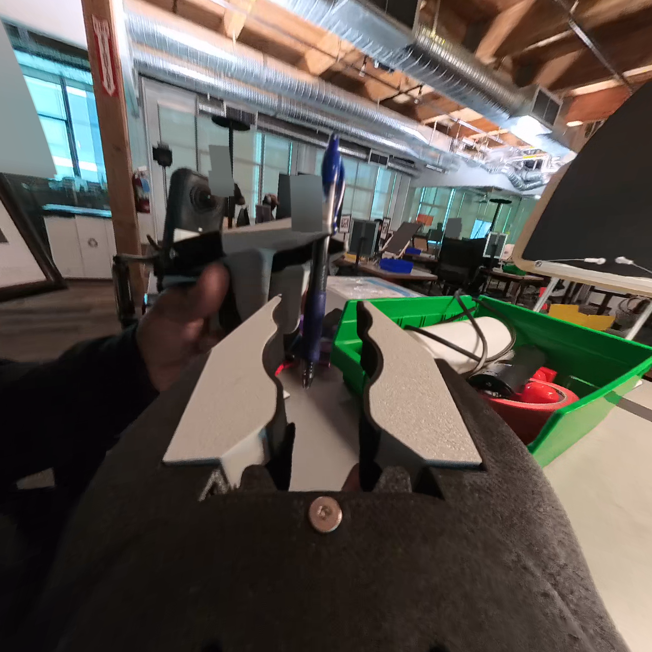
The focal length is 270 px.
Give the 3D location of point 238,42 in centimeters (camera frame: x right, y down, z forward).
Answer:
(-121.5, -395.4, 381.7)

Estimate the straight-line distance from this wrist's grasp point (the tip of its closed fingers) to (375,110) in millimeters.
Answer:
5838

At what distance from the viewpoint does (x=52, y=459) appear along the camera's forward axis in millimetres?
235

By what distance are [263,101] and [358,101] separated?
151.7cm

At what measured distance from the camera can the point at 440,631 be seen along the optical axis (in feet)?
0.128

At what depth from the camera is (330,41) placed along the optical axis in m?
3.427

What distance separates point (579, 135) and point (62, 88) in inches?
289.46

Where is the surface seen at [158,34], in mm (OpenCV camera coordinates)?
(-1964, -3413, 3199)

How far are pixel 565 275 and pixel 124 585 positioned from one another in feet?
2.266

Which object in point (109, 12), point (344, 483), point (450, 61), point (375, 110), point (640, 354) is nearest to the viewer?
point (344, 483)

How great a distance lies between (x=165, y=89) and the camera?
4440 millimetres

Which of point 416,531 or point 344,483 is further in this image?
point 344,483

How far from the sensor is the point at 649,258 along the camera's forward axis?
1.425 ft

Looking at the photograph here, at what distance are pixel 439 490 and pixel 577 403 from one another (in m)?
0.166

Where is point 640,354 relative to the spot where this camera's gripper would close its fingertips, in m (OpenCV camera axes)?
(0.355, 0.046, 0.153)

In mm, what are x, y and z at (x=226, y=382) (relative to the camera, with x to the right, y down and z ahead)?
(-30, 17, 83)

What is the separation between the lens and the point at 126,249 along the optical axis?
8.150 ft

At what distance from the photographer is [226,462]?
0.063m

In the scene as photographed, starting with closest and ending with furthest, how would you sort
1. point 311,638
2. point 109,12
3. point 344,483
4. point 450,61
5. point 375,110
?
point 311,638
point 344,483
point 109,12
point 450,61
point 375,110

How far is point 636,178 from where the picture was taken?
473 mm

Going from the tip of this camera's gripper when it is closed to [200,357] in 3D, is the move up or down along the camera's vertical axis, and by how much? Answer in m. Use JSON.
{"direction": "down", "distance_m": 0.025}

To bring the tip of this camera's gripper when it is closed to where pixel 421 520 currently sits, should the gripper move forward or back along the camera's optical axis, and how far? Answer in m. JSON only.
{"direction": "back", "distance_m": 0.103}

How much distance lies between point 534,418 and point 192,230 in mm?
348

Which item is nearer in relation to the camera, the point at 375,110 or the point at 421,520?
the point at 421,520

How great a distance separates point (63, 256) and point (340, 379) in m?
4.083

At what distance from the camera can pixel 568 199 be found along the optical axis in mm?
542
